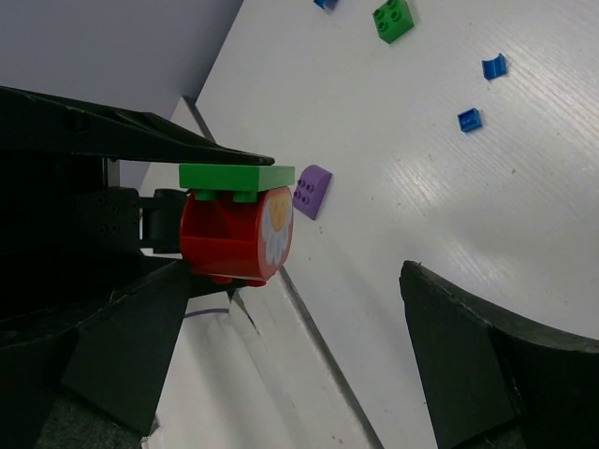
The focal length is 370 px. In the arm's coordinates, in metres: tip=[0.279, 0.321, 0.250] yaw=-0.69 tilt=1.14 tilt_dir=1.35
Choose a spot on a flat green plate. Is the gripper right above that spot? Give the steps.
Flat green plate: pixel (234, 175)
Where the gripper would land: (495, 258)
Error right in the image ≈ -0.004 m
Error up in the image ≈ 0.036 m
Image right, in the arm's axes = (cos(yaw), sin(yaw)) = (cos(-0.69), sin(-0.69)) = (0.771, -0.637)
Image up, in the arm's axes = (-sin(yaw), cos(yaw)) = (0.637, 0.771)
Move = error right × image right + error up × image up = -0.004 × (0.771, -0.637) + 0.036 × (0.637, 0.771) = (0.020, 0.030) m
Target = tip + move = (0.279, 0.321) + (0.020, 0.030) = (0.299, 0.351) m
Distance to move = √(0.020² + 0.030²) = 0.036 m
Lined up (within 0.02 m)? 0.036 ≥ 0.02, so no
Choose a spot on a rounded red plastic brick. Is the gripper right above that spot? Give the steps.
Rounded red plastic brick: pixel (225, 238)
Where the gripper would land: (495, 258)
Error right in the image ≈ -0.012 m
Error up in the image ≈ 0.012 m
Image right, in the arm's axes = (cos(yaw), sin(yaw)) = (cos(-0.69), sin(-0.69)) = (0.771, -0.637)
Image up, in the arm's axes = (-sin(yaw), cos(yaw)) = (0.637, 0.771)
Move = error right × image right + error up × image up = -0.012 × (0.771, -0.637) + 0.012 × (0.637, 0.771) = (-0.002, 0.017) m
Target = tip + move = (0.279, 0.321) + (-0.002, 0.017) = (0.277, 0.338) m
Distance to move = √((-0.002)² + 0.017²) = 0.017 m
Lined up (within 0.02 m)? 0.017 < 0.02, so yes
